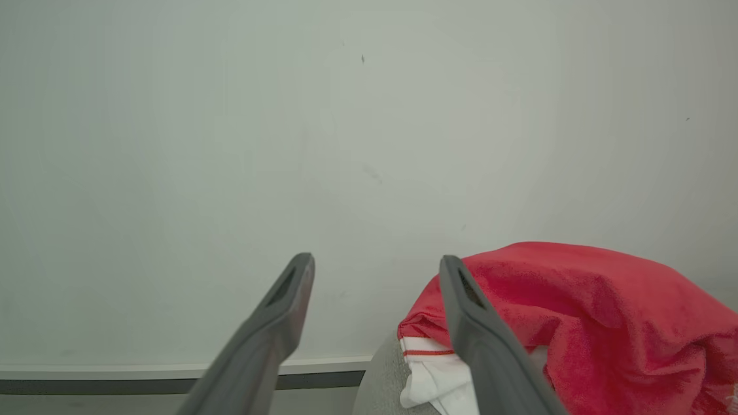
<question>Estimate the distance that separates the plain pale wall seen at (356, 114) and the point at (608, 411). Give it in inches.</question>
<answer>17.0 inches</answer>
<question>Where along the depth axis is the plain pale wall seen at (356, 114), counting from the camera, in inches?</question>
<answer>18.8 inches</answer>
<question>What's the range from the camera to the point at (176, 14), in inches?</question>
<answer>16.9 inches</answer>
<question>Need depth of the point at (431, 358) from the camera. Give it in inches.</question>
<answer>9.1 inches</answer>
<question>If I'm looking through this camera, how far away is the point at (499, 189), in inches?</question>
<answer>20.6 inches</answer>
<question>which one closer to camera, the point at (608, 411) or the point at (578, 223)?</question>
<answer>The point at (608, 411)</answer>
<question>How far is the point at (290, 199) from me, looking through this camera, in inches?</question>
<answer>19.8 inches</answer>
